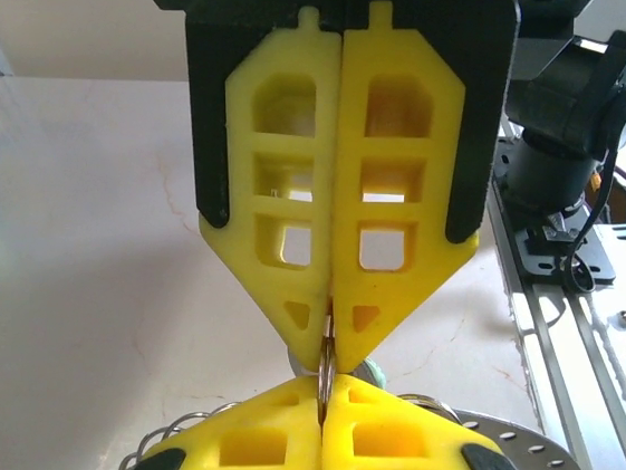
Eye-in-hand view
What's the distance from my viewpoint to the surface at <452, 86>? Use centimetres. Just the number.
6.8
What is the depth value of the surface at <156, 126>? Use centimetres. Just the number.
51.6
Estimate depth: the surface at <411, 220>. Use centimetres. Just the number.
7.5
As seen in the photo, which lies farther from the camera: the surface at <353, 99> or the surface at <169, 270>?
surface at <169, 270>
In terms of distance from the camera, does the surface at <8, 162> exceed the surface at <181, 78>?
no
